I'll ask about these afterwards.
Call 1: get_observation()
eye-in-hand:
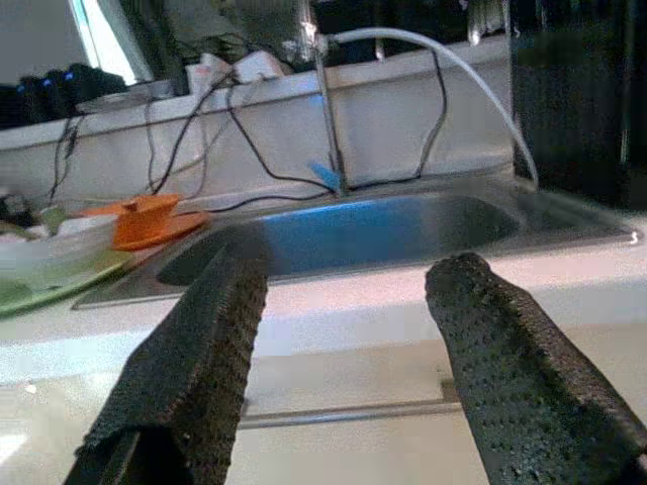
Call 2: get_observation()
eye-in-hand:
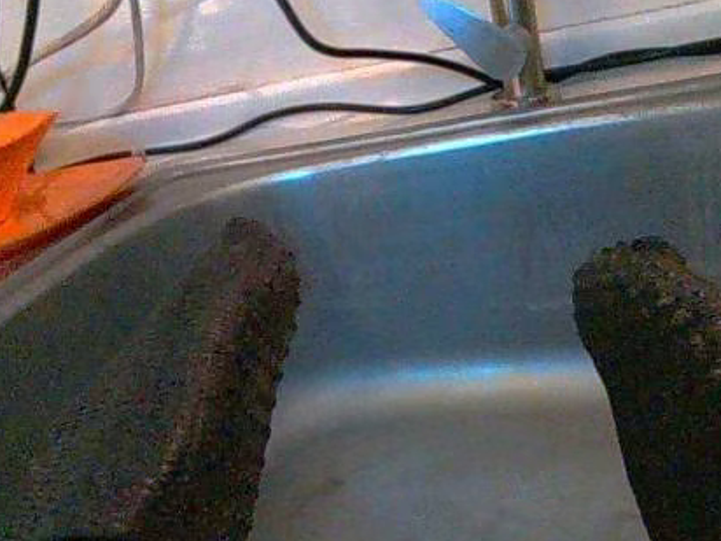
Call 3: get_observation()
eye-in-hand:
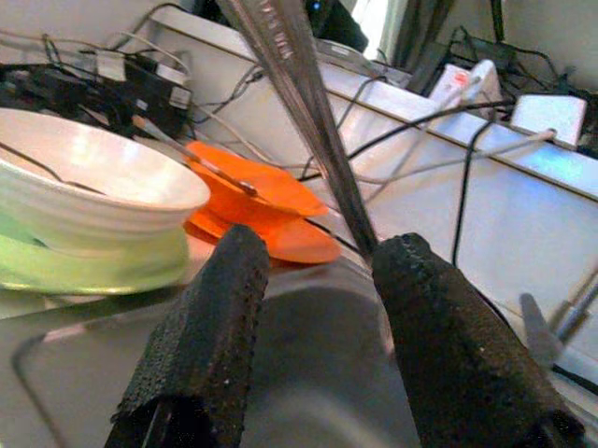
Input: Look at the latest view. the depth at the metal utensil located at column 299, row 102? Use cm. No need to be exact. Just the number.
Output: 8
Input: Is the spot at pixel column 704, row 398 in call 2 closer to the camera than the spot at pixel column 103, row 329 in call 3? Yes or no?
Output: Yes.
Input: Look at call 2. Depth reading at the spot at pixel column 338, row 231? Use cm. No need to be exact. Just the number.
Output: 44
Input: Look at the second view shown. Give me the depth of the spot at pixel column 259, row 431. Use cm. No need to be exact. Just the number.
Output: 8
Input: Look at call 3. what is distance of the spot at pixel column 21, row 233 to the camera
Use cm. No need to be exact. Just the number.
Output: 23
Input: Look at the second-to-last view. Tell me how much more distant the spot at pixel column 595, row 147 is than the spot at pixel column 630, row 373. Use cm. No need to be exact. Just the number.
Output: 30
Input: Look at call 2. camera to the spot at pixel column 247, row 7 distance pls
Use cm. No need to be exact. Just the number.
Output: 49
